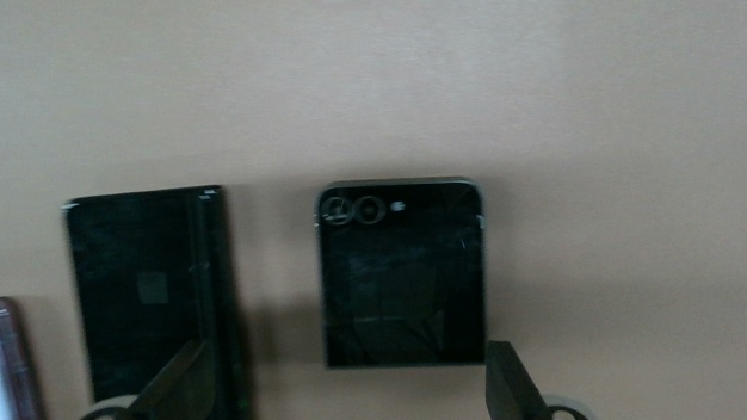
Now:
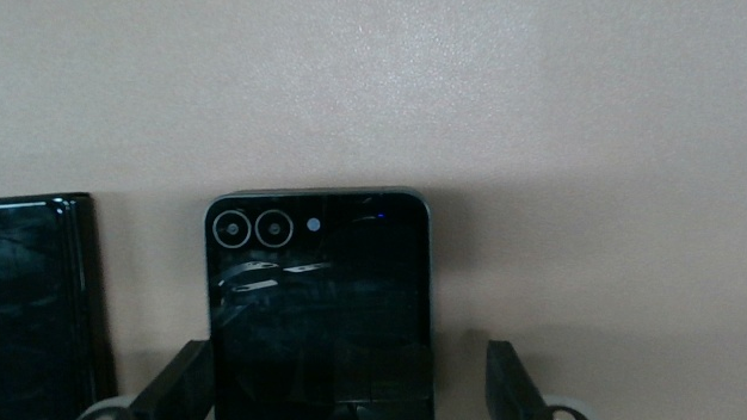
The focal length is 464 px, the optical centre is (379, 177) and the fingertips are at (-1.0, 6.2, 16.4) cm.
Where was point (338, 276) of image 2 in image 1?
[416, 243]
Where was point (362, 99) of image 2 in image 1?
[428, 111]
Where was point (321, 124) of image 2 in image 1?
[397, 130]
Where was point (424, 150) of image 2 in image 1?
[475, 149]
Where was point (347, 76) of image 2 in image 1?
[417, 94]
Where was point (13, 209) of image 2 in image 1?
[170, 200]
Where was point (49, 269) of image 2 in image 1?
[200, 243]
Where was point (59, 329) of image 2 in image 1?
[208, 287]
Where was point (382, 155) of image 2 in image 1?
[443, 152]
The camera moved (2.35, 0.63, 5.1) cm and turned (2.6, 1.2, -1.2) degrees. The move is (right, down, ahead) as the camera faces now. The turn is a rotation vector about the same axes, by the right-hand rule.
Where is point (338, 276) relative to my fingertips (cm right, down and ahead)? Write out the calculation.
Match in image 1: (416, 243)
Lens distortion: small
Without the rotation = (416, 243) rotated by (-2.6, -1.2, 1.2) degrees = (405, 265)
Disparity in x = 405 - 338 = 67 px
Pixels from centre = 405 - 379 = 26 px
Depth = (focal length × move right - pixels from centre × move ahead) / disparity = (464 × 2.35 - 26 × 5.1) / 67 = (1090.4 - 132.6) / 67 = 957.8 / 67 = 14.3 cm
Right of the camera = (x - centre x) × depth / focal length = (338 - 379) × 14.3 / 464 = -1.3 cm
Down from the camera = (y - centre y) × depth / focal length = (276 - 177) × 14.3 / 464 = 3.1 cm
From the fingertips = (right, down, depth) - fingertips = (-1.3, 3.1, 14.3) - (-1.0, 6.2, 16.4) = (-0.3, -3.1, -2.1) cm
Would closing now pinch that exact spot? no
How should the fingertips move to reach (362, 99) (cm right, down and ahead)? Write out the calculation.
Match in image 1: (428, 111)
Lens distortion: small
Without the rotation = (428, 111) rotated by (-2.6, -1.2, 1.2) degrees = (419, 133)
Disparity in x = 419 - 362 = 57 px
Pixels from centre = 419 - 379 = 40 px
Depth = (focal length × move right - pixels from centre × move ahead) / disparity = (464 × 2.35 - 40 × 5.1) / 57 = (1090.4 - 204) / 57 = 886.4 / 57 = 15.6 cm
Right of the camera = (x - centre x) × depth / focal length = (362 - 379) × 15.6 / 464 = -0.6 cm
Down from the camera = (y - centre y) × depth / focal length = (99 - 177) × 15.6 / 464 = -2.6 cm
From the fingertips = (right, down, depth) - fingertips = (-0.6, -2.6, 15.6) - (-1.0, 6.2, 16.4) = (0.4, -8.8, -0.8) cm
Would closing now pinch that exact spot? no
